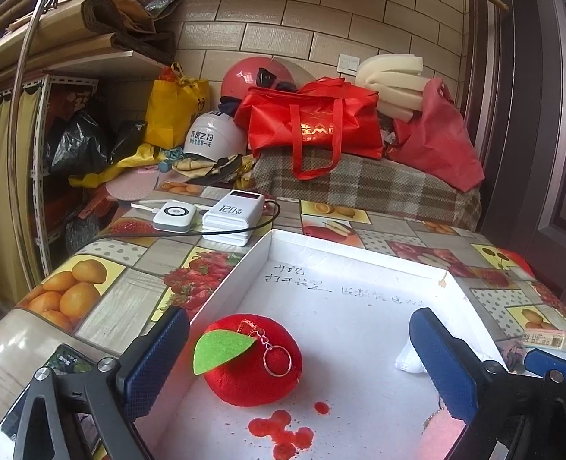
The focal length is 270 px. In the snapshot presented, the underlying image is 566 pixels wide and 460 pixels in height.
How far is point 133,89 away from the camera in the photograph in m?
0.870

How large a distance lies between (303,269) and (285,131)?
0.441m

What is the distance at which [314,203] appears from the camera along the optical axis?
1.981 ft

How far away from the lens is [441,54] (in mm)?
832

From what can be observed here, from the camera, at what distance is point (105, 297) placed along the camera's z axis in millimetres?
212

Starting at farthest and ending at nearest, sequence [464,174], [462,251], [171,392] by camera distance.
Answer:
[464,174]
[462,251]
[171,392]

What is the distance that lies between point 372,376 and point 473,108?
1.030 meters

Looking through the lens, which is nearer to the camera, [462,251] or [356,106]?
[462,251]

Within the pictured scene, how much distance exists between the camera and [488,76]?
25.01 inches

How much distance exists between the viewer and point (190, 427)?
123 millimetres

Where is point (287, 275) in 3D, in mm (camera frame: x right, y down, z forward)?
(5, 54, 313)

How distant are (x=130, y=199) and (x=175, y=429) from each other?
27.98 inches

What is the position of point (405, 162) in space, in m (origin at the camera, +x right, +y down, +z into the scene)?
(0.377, -0.213, 0.745)

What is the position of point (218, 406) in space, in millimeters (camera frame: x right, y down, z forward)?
(-45, 115, 143)

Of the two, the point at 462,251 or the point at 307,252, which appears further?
the point at 462,251

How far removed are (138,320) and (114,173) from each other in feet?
2.444

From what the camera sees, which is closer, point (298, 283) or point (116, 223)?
point (298, 283)

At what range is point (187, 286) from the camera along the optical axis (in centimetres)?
26.3

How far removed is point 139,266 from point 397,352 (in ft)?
0.945

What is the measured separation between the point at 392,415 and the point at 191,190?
0.536 m

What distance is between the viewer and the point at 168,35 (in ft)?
2.467

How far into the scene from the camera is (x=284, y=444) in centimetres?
12.4

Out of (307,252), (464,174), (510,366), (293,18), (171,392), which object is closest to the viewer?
(171,392)
